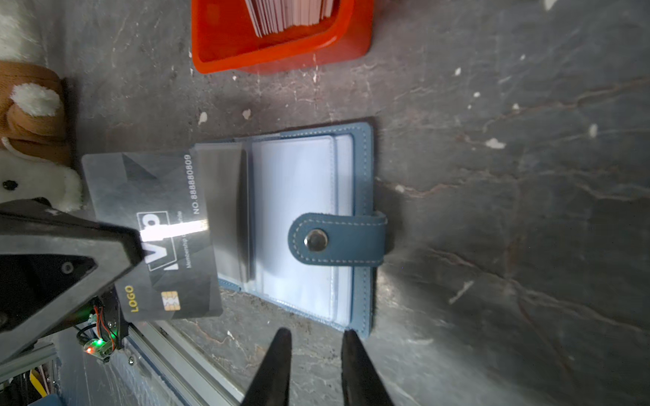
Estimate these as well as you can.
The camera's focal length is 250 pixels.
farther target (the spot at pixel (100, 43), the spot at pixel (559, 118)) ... the spot at pixel (100, 43)
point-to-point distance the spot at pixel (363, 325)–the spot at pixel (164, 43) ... 27 centimetres
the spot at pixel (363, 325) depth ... 13 centimetres
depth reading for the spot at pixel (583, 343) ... 9 centimetres
